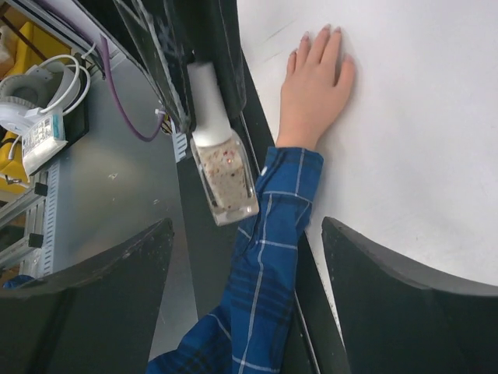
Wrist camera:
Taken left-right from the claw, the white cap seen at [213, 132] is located 1.3cm left.
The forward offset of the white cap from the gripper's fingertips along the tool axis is 1.3cm.
